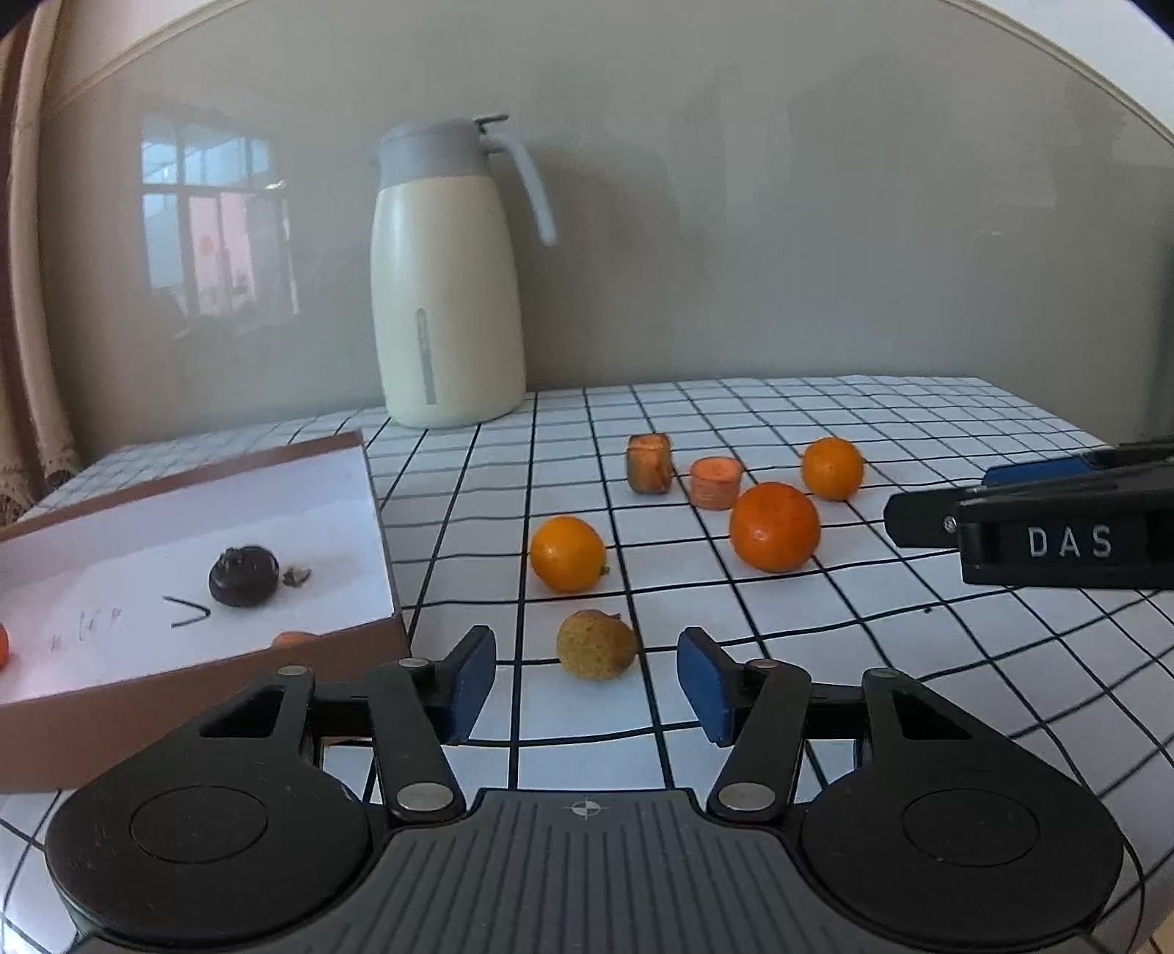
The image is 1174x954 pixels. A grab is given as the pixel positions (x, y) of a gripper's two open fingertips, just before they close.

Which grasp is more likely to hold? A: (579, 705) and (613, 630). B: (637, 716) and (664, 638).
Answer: A

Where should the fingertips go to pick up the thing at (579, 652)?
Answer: [[524, 654], [662, 695]]

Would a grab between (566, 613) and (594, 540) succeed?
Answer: Yes

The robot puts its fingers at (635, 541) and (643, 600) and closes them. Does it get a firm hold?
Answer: No

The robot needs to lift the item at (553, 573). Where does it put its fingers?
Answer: [[522, 619], [612, 536]]

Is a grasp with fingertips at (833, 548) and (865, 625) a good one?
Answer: No

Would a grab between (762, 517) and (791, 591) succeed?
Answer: Yes

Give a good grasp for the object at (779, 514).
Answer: [[693, 556], [845, 543]]

